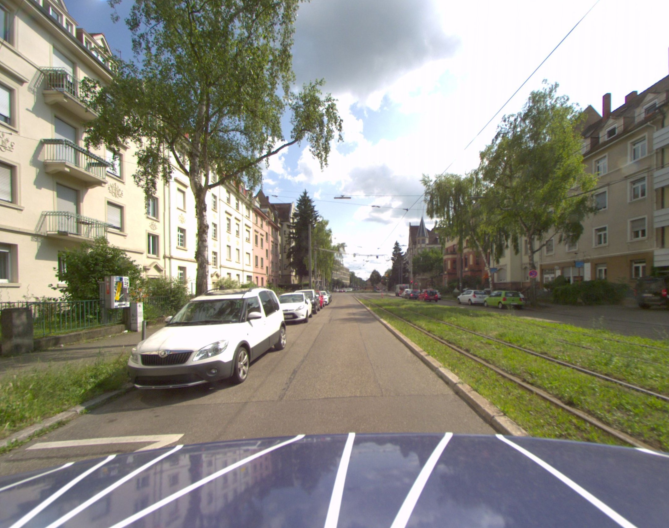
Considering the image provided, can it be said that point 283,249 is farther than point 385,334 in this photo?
Yes

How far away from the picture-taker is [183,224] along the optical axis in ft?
82.7

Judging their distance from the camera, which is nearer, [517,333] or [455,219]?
[517,333]

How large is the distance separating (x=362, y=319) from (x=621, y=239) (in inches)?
977

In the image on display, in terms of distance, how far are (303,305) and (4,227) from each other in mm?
12132

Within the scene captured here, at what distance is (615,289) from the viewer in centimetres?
1972

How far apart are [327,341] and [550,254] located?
34052 mm

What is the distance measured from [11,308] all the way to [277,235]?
47341 mm

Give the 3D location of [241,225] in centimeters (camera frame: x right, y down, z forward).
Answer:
(-1196, -476, 3859)

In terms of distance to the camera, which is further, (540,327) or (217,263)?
(217,263)

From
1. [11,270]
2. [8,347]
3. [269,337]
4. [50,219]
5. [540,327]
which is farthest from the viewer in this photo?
[50,219]

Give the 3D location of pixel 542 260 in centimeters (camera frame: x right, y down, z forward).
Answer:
(2471, -43, 3271)

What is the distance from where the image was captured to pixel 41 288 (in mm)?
13539

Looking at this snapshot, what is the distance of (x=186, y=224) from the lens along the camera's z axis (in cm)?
2551

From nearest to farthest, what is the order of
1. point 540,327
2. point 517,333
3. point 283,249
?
point 517,333
point 540,327
point 283,249

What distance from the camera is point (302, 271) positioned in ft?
193

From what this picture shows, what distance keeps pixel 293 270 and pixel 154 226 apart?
3759 cm

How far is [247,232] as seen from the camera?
136 ft

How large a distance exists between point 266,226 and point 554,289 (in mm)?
42202

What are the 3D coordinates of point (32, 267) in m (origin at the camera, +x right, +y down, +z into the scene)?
(-12.97, 0.25, 13.27)

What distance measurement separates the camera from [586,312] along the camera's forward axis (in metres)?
17.3

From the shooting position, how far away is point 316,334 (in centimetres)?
1041

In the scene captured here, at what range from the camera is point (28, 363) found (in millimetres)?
6727
